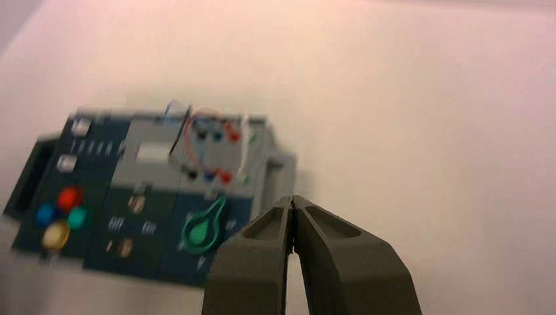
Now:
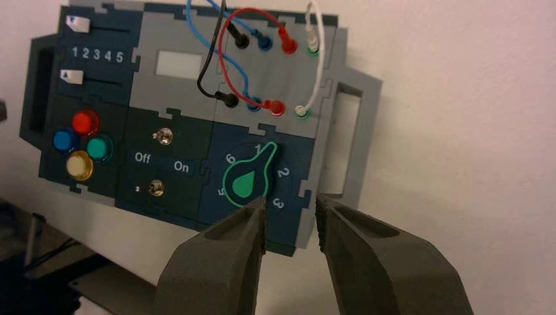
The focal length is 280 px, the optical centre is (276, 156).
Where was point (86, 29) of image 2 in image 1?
[84, 132]
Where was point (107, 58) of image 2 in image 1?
[98, 150]
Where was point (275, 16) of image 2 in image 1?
[225, 120]
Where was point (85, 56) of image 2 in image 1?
[80, 149]
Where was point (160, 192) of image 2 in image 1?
[129, 249]
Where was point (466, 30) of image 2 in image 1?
[354, 129]
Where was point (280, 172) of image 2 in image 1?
[227, 225]
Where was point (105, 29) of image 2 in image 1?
[101, 129]
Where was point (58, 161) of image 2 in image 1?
[35, 232]
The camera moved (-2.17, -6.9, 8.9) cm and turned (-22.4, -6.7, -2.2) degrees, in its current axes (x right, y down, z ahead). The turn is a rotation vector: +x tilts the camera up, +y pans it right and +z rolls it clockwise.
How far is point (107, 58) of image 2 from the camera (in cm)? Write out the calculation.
Same point in image 1: (98, 150)
Lens distortion: small
Without the rotation = (98, 150) rotated by (22.4, 6.7, 2.2) degrees = (130, 31)
Parallax in y = 31 − 58 = -27 px
Pixels from centre = 31 − 156 = -125 px
Depth = (focal length × move down − pixels from centre × move ahead) / parallax = (280 × (-6.9) − (-125) × 8.9) / (-27) = (-1932 − (-1112.5)) / (-27) = -819.5 / (-27) = 30.4 cm
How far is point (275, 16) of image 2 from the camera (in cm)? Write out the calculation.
Same point in image 1: (225, 120)
Lens distortion: small
Without the rotation = (225, 120) rotated by (22.4, 6.7, 2.2) degrees = (258, -4)
Parallax in y = -4 − 16 = -20 px
Pixels from centre = -4 − 156 = -160 px
Depth = (focal length × move down − pixels from centre × move ahead) / parallax = (280 × (-6.9) − (-160) × 8.9) / (-20) = (-1932 − (-1424)) / (-20) = -508 / (-20) = 25.4 cm
